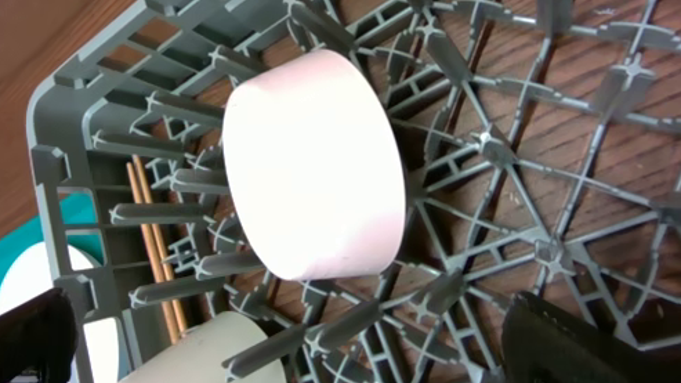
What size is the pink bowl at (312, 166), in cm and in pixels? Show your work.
Real size ~ 10.4 cm
Edge pixels: (287, 63), (340, 277)
Apparent size = sqrt((340 - 287)**2 + (277 - 63)**2) = 220 px
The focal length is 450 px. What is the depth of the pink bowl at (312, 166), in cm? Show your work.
Distance = focal length * real size / apparent size = 450 * 10.4 / 220 = 21.3 cm
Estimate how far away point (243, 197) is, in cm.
22.8
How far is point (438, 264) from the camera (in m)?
0.254
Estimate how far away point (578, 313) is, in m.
0.219
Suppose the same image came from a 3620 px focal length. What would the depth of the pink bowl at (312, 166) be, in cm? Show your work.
Distance = focal length * real size / apparent size = 3620 * 10.4 / 220 = 171.1 cm
